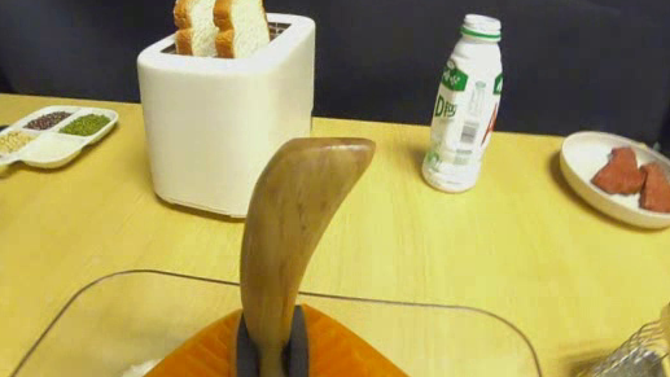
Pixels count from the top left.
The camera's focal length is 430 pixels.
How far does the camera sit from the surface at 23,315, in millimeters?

245mm

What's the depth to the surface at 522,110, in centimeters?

67.8cm

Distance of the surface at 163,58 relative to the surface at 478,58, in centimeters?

28.0cm

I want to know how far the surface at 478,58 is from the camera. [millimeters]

358mm

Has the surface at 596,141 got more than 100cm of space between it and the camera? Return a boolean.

false

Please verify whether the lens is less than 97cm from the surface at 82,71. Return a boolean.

true

